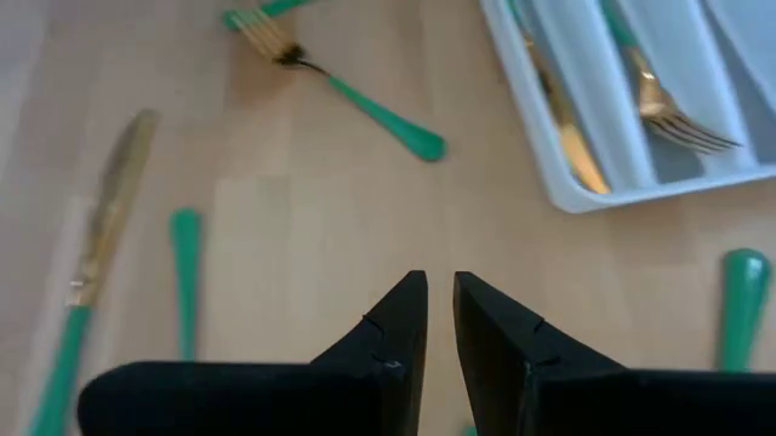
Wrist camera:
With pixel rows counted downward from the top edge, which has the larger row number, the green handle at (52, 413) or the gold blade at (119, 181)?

the green handle

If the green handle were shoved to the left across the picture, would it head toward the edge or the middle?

the edge

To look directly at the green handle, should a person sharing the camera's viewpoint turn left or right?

left

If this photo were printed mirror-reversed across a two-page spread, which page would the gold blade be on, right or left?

right

